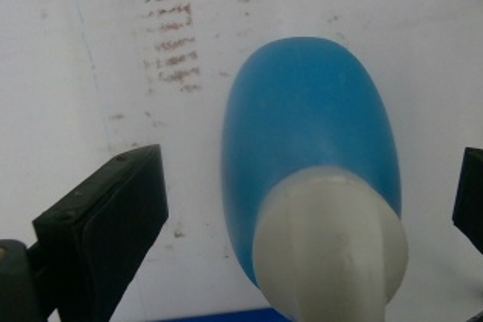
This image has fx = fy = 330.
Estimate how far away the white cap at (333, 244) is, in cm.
6.7
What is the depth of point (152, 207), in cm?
8.9
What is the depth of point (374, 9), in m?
0.24
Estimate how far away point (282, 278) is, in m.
0.06
